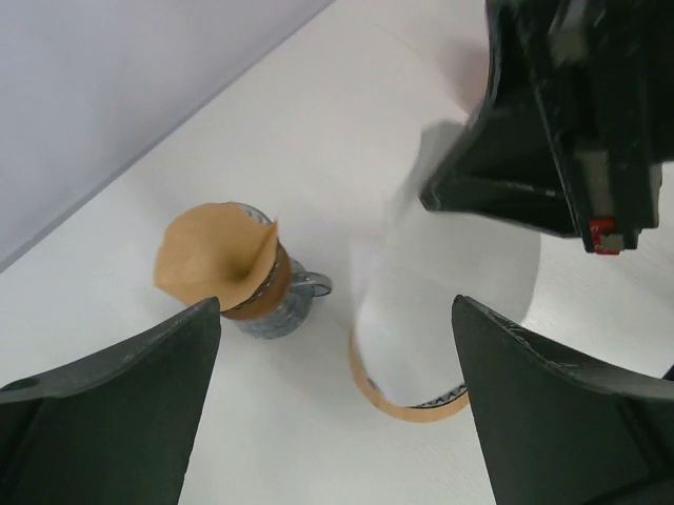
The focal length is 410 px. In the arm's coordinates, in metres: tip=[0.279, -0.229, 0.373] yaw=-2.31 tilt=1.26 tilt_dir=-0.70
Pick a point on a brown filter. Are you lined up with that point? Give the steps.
Brown filter: at (216, 251)
Going straight down, the gripper lands at: (380, 381)
Error right in the image ≈ -0.153 m
Error up in the image ≈ 0.115 m
Image right, in the arm's axes = (cos(yaw), sin(yaw)) = (cos(-2.31), sin(-2.31)) = (-0.674, -0.739)
Image up, in the arm's axes = (-sin(yaw), cos(yaw)) = (0.739, -0.674)
Move = error right × image right + error up × image up = -0.153 × (-0.674, -0.739) + 0.115 × (0.739, -0.674) = (0.188, 0.036) m
Target = tip + move = (0.279, -0.229) + (0.188, 0.036) = (0.467, -0.193) m
Distance to move = √(0.188² + 0.036²) = 0.191 m
Lined up (within 0.02 m)? 0.191 ≥ 0.02, so no
